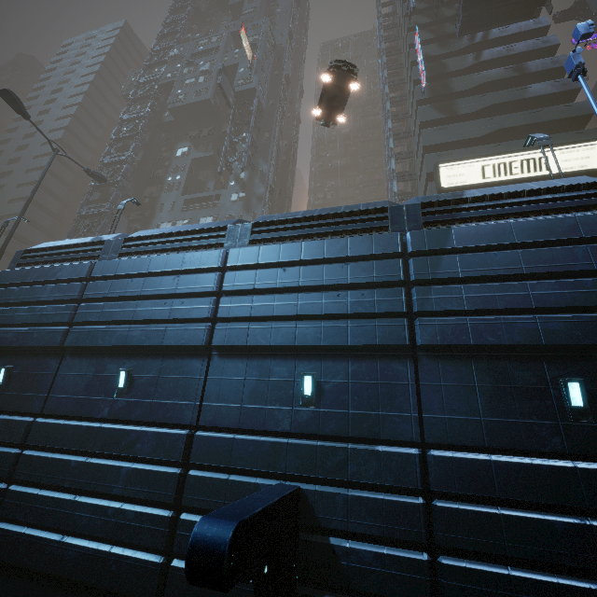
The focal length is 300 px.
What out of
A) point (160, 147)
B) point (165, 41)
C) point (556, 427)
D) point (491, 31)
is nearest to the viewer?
point (556, 427)

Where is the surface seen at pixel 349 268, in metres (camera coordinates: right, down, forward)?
(1.54, -0.92, 9.06)

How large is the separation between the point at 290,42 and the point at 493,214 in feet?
170

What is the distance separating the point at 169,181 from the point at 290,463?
1486 inches

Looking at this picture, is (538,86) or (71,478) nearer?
(71,478)

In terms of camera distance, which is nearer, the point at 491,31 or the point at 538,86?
the point at 538,86

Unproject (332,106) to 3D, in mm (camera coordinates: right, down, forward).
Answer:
(2089, -11760, 18312)

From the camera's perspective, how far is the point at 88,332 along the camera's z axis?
1071cm

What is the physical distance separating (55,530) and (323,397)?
822 cm

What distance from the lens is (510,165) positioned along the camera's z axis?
70.9 ft

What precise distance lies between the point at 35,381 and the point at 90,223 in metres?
28.4

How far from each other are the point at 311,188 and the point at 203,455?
218 feet

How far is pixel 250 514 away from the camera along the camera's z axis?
446 centimetres

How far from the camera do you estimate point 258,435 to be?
8172 mm

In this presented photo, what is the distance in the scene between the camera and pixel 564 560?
216 inches

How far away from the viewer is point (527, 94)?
966 inches

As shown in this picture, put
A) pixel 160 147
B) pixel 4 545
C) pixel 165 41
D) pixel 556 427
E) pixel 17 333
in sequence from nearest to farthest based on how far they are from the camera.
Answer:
pixel 556 427, pixel 4 545, pixel 17 333, pixel 160 147, pixel 165 41

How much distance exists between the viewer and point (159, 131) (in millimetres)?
40625

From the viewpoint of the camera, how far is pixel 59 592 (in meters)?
7.65

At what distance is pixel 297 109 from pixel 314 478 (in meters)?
53.0

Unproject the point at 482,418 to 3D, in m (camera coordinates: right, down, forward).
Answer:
(4.23, 2.75, 6.85)

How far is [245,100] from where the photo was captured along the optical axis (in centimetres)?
3606

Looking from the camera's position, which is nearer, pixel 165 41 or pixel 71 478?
pixel 71 478
